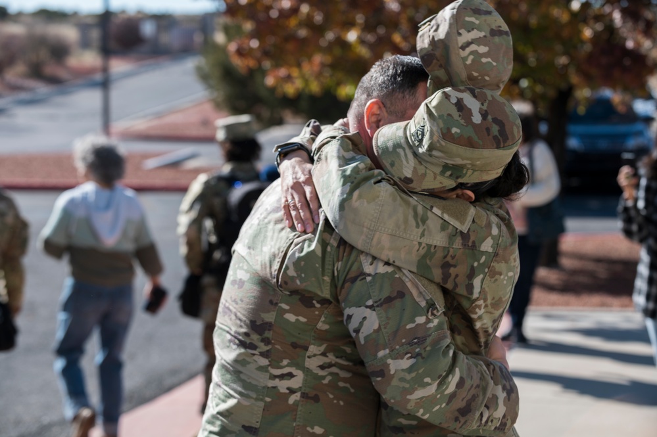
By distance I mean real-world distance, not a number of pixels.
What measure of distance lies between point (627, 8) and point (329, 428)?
18.9ft

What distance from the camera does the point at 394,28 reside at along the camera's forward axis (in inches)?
240

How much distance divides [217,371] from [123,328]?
115 inches

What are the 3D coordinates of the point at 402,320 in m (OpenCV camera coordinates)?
(0.17, 0.23, 1.73)

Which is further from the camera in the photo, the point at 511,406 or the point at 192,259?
the point at 192,259

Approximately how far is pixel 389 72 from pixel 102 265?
3.24 metres

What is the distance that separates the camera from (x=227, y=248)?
14.4ft

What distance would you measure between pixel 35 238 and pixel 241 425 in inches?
372

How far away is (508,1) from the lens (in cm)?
604

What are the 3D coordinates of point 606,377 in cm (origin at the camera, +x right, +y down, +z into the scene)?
(191, 109, 531)

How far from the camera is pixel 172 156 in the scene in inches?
774

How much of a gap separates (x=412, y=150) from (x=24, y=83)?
1613 inches

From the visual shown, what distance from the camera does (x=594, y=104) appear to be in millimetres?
15945

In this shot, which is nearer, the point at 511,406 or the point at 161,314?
the point at 511,406

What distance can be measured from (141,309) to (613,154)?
10664mm

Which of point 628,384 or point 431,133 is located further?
point 628,384

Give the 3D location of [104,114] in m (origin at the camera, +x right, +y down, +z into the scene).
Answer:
(-5.73, -2.66, 19.81)

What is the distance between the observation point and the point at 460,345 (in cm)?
194

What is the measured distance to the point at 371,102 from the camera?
1916 mm

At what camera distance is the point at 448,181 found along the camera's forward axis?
1774mm

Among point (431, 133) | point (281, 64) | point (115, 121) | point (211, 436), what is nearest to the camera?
point (431, 133)

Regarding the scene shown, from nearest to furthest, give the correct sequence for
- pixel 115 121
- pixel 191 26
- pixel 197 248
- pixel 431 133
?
pixel 431 133 < pixel 197 248 < pixel 115 121 < pixel 191 26

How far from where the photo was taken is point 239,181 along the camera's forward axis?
449 cm
